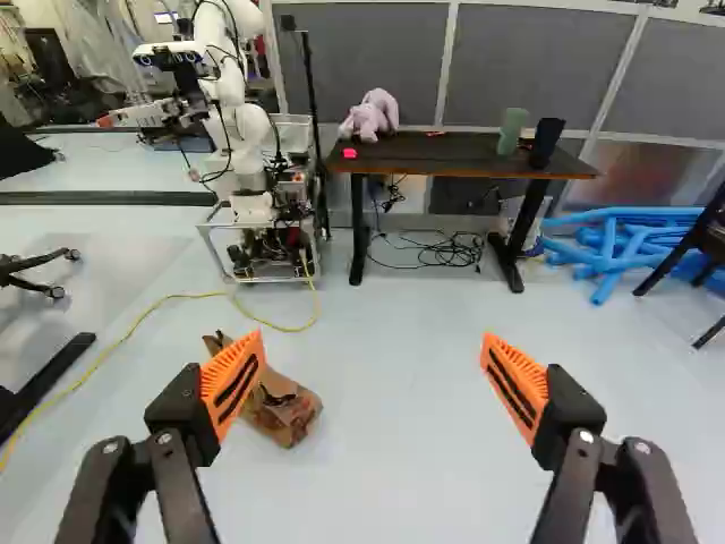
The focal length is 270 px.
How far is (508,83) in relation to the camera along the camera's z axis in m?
1.405

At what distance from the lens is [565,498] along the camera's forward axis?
0.278 feet

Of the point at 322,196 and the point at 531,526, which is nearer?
the point at 531,526

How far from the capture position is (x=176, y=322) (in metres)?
1.283

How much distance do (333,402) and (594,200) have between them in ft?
6.832

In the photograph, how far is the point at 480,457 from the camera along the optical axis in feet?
2.874

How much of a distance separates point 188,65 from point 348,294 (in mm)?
1047

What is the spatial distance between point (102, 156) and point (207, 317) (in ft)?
11.475

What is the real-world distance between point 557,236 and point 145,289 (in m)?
2.614

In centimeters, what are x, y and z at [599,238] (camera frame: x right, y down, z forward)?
(146.4, -29.5, 172.4)

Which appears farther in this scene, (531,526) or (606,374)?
(606,374)

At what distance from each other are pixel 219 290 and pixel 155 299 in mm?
312

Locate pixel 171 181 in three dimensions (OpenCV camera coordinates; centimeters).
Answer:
(-191.1, -97.2, 253.9)

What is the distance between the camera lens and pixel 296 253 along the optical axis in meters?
1.382

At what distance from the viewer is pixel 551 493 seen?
0.285 ft

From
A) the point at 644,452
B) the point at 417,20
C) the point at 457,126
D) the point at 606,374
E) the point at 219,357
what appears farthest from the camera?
the point at 457,126

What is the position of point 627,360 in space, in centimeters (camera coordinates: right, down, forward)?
(110.2, 33.3, 115.1)

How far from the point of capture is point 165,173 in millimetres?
2709

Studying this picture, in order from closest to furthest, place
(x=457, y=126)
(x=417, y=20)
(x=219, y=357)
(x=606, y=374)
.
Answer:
(x=219, y=357) < (x=606, y=374) < (x=417, y=20) < (x=457, y=126)

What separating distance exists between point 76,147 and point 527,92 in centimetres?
530.8

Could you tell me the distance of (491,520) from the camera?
0.753 meters

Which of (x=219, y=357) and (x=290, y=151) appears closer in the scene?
(x=219, y=357)

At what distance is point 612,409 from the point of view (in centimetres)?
98.9
